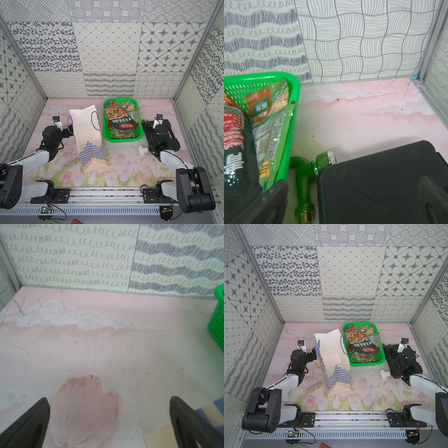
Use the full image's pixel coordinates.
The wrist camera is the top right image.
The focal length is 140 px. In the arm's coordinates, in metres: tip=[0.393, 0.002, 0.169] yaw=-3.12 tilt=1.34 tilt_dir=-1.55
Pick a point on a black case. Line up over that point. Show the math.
Black case: at (386, 177)
Where the gripper would land: (352, 221)
Gap right in the picture ≈ 0.046 m
Gap up in the picture ≈ 0.044 m
Picture right, in the arm's axes = (cos(yaw), sin(yaw)) = (cos(-3.12), sin(-3.12)) = (-1.000, -0.022)
Picture up, in the arm's axes = (-sin(yaw), cos(yaw)) = (0.022, -1.000)
Move = gap right × picture right + gap up × picture up = 0.046 × (-1.000, -0.022) + 0.044 × (0.022, -1.000) = (-0.045, -0.045) m
Target = tip + move = (0.393, 0.002) + (-0.045, -0.045) = (0.348, -0.043) m
Distance to move = √((-0.045)² + (-0.045)²) = 0.064 m
Lined up to begin with (within 0.02 m)? 0.064 ≥ 0.02, so no
